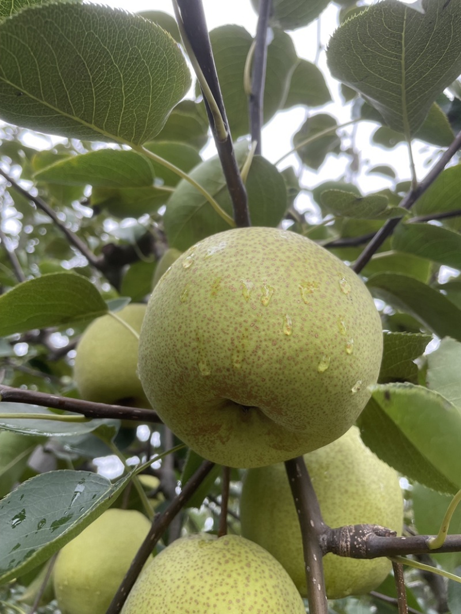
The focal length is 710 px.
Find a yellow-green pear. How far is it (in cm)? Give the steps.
Position in the image: (258, 347)
Endpoints: (144, 387), (374, 306)
Apparent span = √((374 − 144)² + (387 − 306)²) = 244 px
Actual span ≈ 7.9 cm
Distance = focal length × actual span / apparent span = 710 × 7.9 / 244 = 23.0 cm
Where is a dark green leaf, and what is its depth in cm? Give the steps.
Position in the image: (200, 212)
Endpoints: (163, 221), (283, 179)
Apparent span = √((283 − 163)² + (221 − 179)²) = 127 px
Actual span ≈ 6.4 cm
Distance = focal length × actual span / apparent span = 710 × 6.4 / 127 = 35.8 cm
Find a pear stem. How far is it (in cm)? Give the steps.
Position in the image: (224, 502)
Endpoints: (222, 537), (227, 466)
Apparent span = √((227 − 222)² + (537 − 466)²) = 71 px
Actual span ≈ 2.7 cm
Distance = focal length × actual span / apparent span = 710 × 2.7 / 71 = 27.0 cm
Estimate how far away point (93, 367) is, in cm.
38.2
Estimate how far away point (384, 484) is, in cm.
30.0
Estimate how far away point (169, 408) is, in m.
0.240
